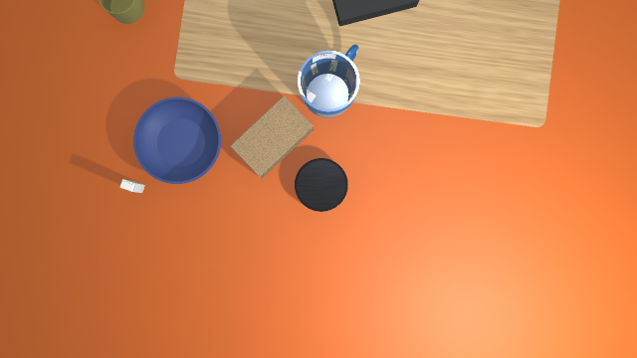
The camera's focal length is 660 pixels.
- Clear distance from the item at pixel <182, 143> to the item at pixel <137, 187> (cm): 2 centimeters
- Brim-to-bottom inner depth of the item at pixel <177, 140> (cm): 3 centimeters
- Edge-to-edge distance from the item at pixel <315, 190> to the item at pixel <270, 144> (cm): 3 centimeters
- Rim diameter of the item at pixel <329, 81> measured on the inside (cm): 8 centimeters
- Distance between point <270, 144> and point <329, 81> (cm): 15 centimeters
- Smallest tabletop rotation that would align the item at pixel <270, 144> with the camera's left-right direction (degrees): 44 deg
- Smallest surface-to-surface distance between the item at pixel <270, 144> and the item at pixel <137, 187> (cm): 16 centimeters
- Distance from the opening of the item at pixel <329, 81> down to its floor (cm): 11 centimeters
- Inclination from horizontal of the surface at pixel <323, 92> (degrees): 0 deg
